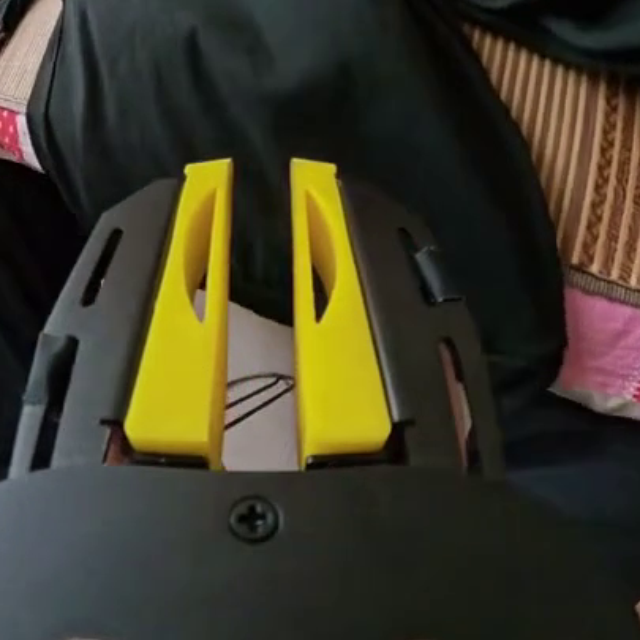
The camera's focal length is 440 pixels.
What distance is there between the point at (577,128) and the point at (637,124)? Report lengths in centimeters. Return JSON. Answer: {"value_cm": 4.1}
what's the gap in depth from the point at (520,139) to the point at (21,52)
Report lengths in centimeters. Return JSON. Answer: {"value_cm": 13.1}
how far away is the point at (51,16) from the camera in this shot
Report lengths in centimeters. Return JSON. Answer: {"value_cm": 34.3}
Estimate the distance between the camera and the point at (482,41). Report lengths in centimeters. Return JSON. Answer: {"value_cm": 24.0}
Say the depth of the point at (577,128). Report lengths in centimeters. Return JSON. Answer: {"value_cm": 22.7}
